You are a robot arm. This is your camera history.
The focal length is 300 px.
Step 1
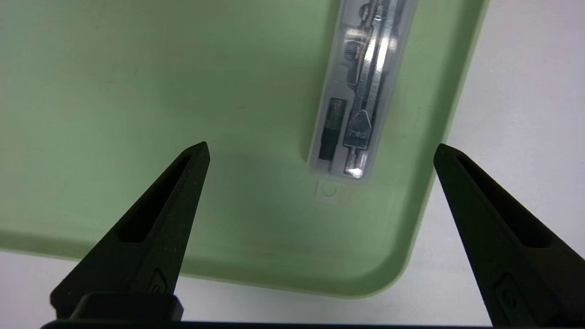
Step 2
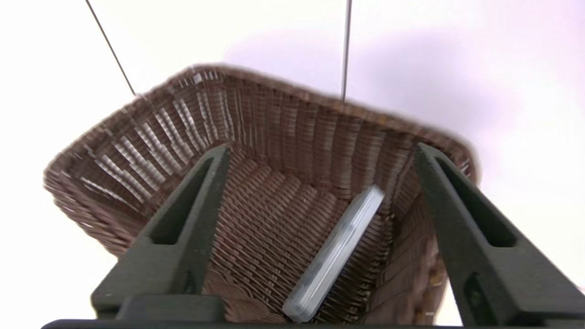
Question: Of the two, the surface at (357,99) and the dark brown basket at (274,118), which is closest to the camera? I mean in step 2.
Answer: the surface at (357,99)

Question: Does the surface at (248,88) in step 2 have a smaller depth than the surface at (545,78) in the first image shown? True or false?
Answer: false

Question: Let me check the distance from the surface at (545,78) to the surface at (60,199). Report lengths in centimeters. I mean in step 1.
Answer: about 30.1cm

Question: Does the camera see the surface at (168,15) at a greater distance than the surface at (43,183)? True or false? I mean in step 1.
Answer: false

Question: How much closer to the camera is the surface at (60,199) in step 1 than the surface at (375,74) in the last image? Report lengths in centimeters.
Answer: 4.2cm

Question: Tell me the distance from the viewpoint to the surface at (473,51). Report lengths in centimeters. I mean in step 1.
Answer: about 15.3cm

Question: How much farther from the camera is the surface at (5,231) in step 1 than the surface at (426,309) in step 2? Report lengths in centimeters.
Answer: 5.6cm

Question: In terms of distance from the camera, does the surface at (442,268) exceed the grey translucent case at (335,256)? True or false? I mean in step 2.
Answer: false

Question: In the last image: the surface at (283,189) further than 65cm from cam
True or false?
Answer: false

